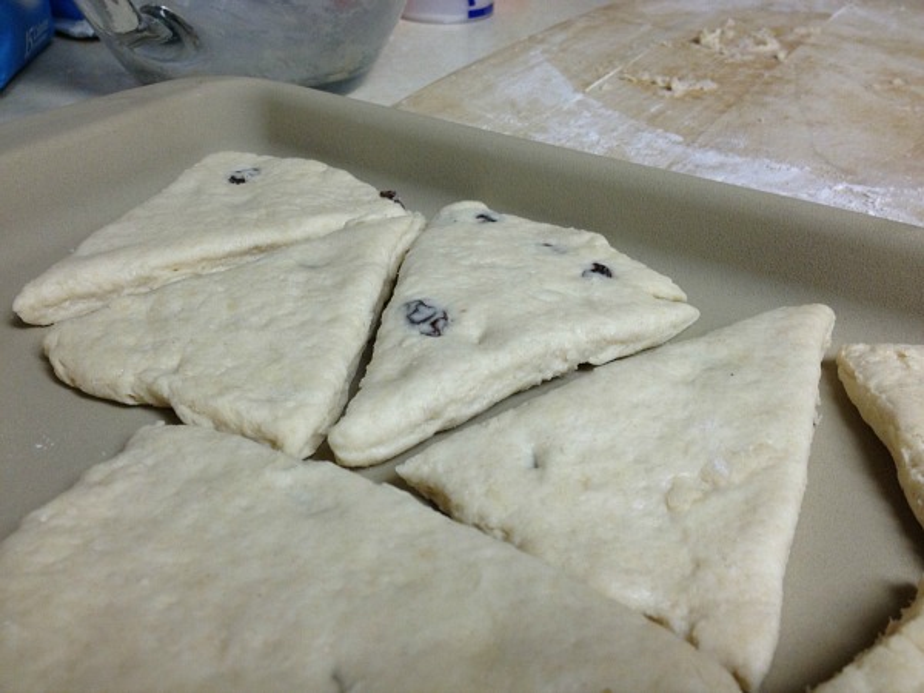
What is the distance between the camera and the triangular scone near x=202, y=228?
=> It's roughly 13.0 inches from the lens.
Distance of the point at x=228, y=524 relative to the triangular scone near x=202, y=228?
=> Looks like 4.1 inches.
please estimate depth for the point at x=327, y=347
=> Roughly 11.5 inches from the viewpoint.
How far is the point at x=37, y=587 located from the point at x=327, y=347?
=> It comes to 3.4 inches.
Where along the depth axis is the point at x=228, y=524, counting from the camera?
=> That's 10.1 inches.
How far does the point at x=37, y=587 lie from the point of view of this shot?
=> Maybe 9.7 inches.
